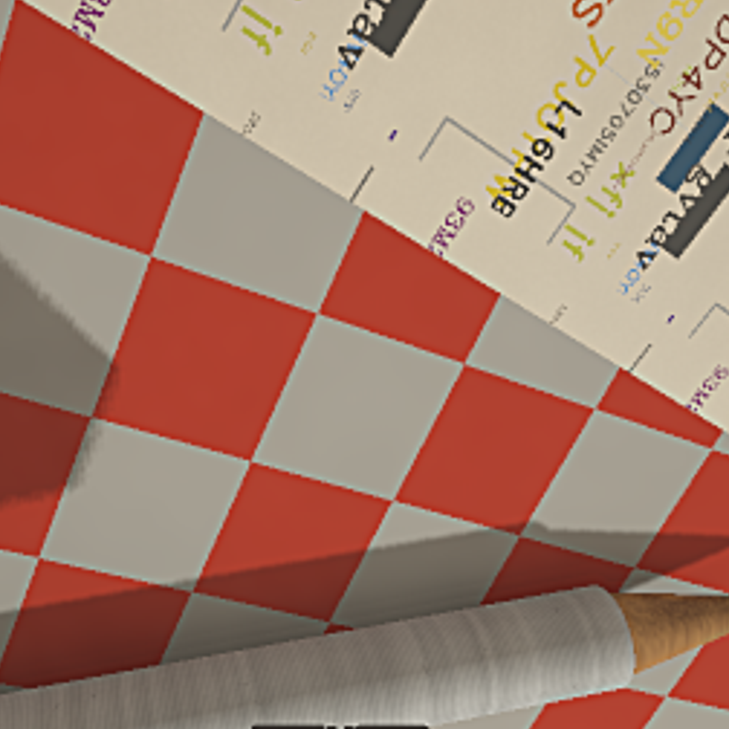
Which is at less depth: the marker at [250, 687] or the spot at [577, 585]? The marker at [250, 687].
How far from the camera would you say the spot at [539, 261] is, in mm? 126 mm.
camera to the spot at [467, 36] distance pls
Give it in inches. 4.4 in.
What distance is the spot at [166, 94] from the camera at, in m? 0.103 m.
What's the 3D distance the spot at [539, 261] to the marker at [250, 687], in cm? 7.2 cm.
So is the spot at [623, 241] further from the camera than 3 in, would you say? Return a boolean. True
